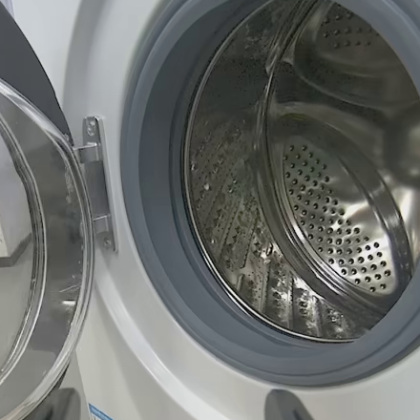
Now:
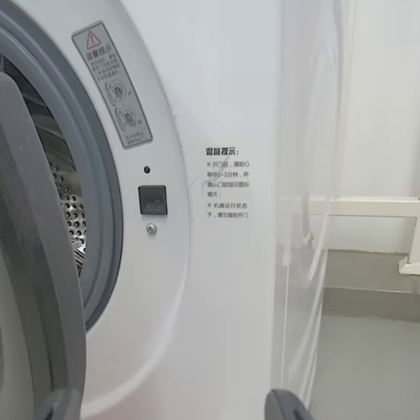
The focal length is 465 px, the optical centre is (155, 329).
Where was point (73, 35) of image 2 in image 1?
out of view
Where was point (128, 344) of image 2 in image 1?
out of view
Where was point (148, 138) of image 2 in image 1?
out of view
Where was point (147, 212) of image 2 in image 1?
out of view
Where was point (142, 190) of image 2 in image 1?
out of view
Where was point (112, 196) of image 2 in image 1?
out of view
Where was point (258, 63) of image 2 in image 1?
out of view
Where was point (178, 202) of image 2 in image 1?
out of view
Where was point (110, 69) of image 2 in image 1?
out of view
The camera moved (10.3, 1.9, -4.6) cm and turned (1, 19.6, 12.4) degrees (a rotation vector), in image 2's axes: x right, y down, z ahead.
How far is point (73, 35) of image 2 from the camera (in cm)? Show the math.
Same point in image 1: out of view, so can't triangulate
Estimated depth: about 30.4 cm
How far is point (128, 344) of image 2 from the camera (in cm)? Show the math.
Same point in image 1: out of view, so can't triangulate
Estimated depth: about 41.7 cm
